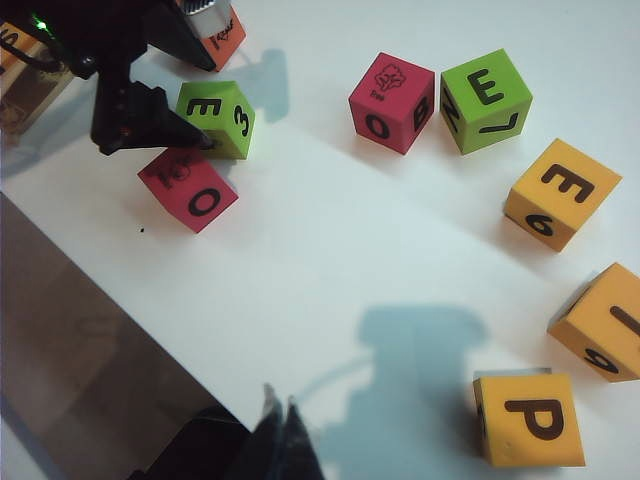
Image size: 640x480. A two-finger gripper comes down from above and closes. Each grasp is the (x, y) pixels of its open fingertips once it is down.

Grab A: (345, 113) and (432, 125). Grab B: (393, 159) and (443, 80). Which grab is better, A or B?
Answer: A

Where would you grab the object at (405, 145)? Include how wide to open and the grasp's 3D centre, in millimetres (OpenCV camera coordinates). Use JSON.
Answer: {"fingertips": [[344, 102], [434, 133]], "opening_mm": 85, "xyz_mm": [53, -103, 387]}

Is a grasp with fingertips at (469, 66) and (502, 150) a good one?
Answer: Yes

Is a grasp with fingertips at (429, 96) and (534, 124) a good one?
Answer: No

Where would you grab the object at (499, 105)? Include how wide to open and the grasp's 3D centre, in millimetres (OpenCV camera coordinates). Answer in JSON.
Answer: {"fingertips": [[437, 145], [541, 102]], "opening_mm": 88, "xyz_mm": [132, -92, 368]}

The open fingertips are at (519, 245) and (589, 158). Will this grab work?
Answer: Yes

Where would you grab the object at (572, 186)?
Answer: [[511, 173], [601, 230]]

